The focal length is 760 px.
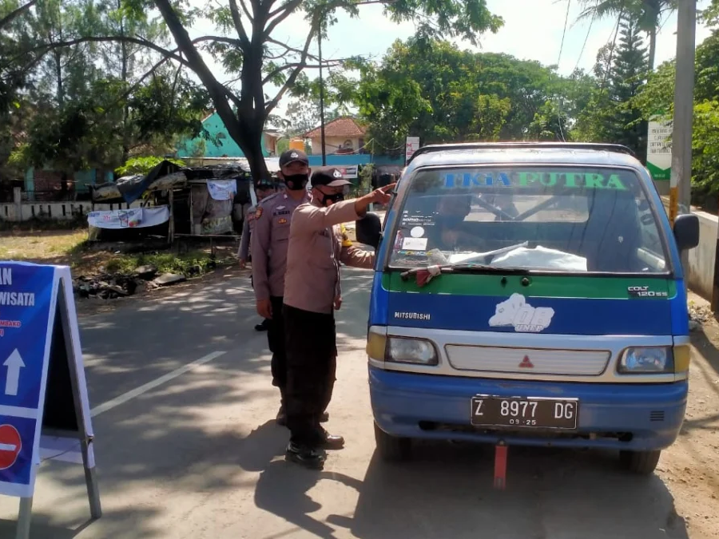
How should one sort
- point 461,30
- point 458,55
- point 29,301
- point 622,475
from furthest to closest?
point 458,55 → point 461,30 → point 622,475 → point 29,301

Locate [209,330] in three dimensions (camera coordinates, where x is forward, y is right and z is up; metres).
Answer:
(9.00, -1.77, -0.73)

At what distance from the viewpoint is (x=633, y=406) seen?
3787 mm

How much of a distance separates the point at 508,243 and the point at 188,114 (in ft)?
51.0

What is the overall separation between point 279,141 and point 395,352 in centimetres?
5855

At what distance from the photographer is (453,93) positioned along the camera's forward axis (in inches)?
1688

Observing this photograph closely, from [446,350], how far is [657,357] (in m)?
1.05

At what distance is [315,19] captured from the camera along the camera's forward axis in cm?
1777

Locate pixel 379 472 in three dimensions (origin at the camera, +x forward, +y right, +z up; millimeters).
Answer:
(4594, 118, -1223)

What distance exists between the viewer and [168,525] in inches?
153

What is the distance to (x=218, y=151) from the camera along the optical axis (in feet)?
169

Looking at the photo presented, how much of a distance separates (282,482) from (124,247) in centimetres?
1653

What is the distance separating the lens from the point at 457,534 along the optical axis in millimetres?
3770

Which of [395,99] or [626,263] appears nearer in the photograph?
[626,263]

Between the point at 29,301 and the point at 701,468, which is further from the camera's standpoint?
the point at 701,468

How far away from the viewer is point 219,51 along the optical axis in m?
18.6

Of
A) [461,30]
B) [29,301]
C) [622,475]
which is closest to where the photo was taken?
[29,301]

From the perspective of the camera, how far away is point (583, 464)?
4711 millimetres

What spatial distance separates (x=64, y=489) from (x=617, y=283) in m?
3.27

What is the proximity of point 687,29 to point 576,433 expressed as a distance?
661 centimetres

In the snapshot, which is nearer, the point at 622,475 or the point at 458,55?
the point at 622,475

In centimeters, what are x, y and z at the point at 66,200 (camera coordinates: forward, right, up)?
(3186, -1224, 291)

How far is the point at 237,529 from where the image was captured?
12.6 ft
